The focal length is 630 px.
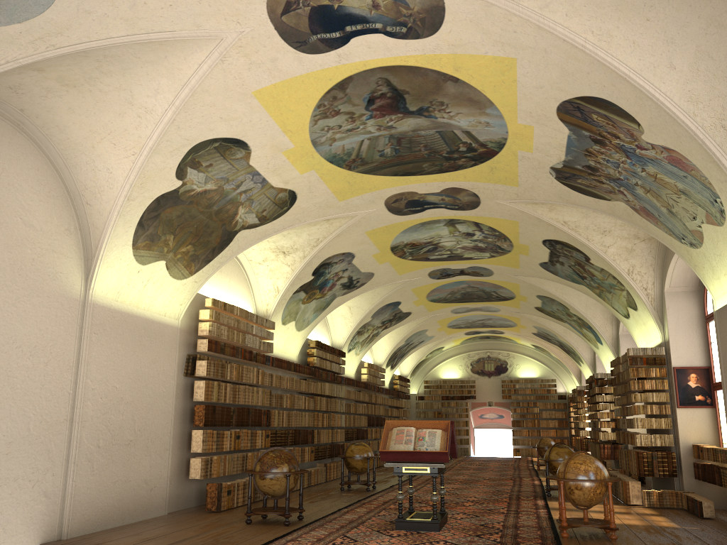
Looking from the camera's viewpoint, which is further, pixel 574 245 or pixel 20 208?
pixel 574 245

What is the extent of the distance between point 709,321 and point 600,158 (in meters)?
6.47

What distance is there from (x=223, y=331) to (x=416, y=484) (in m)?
9.04

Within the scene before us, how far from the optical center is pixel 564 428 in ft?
131

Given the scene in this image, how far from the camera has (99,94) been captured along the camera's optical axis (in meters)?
9.65

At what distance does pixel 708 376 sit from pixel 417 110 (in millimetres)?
10000

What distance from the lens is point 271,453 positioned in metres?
12.5

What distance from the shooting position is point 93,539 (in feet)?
34.3

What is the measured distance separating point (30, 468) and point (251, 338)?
7398mm

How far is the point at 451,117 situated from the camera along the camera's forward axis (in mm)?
11625

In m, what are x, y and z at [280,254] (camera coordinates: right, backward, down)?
(-2.33, -17.72, -0.86)

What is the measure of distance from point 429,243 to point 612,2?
12186 mm

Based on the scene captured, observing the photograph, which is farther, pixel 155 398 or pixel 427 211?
pixel 427 211

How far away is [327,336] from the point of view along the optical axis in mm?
25749

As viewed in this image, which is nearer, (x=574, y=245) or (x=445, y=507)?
(x=445, y=507)

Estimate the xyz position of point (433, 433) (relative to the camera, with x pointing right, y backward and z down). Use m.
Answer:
(1.29, -11.64, 2.74)

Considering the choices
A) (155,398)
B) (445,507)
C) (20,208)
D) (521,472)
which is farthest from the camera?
(521,472)

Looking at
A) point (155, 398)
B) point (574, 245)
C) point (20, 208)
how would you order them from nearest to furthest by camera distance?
point (20, 208), point (155, 398), point (574, 245)

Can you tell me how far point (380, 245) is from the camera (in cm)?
1918

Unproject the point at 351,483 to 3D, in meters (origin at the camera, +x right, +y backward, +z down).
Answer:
(-0.36, -18.40, 5.81)

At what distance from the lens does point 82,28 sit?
7948mm

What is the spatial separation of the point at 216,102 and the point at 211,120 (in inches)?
18.5

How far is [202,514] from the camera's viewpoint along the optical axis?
44.3ft
